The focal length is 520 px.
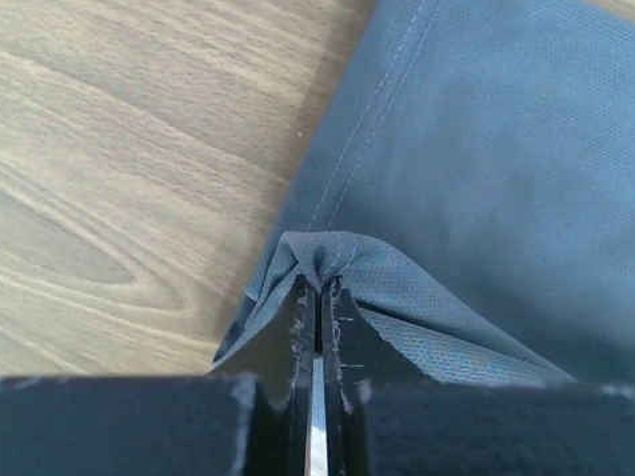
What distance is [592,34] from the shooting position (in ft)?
0.576

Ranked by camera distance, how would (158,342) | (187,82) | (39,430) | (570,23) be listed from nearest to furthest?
(39,430) → (570,23) → (187,82) → (158,342)

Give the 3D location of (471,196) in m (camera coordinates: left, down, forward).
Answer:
(-0.057, -0.016, 0.191)

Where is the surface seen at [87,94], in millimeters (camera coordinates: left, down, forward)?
(90, -56, 202)

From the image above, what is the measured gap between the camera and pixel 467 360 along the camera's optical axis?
0.596ft

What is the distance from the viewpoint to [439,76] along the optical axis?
0.603ft

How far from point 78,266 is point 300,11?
135mm

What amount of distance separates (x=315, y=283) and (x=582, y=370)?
127 mm

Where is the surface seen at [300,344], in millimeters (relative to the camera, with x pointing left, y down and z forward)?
(3, 19, 94)

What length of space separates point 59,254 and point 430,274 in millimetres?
150

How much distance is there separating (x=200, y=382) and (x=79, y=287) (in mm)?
204

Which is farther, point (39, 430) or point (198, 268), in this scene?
point (198, 268)

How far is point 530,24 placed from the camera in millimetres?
177

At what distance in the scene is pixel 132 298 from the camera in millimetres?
216

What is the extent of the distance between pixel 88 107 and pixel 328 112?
3.71 inches

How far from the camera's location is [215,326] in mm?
214

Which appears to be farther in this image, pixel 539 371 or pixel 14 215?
pixel 14 215

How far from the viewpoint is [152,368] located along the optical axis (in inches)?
8.70

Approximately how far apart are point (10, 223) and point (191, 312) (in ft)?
0.276

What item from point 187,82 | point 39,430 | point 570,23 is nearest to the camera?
point 39,430

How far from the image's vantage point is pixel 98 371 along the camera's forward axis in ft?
0.736

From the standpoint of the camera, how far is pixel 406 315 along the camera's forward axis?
182 mm

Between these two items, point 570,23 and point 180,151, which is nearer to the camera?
point 570,23
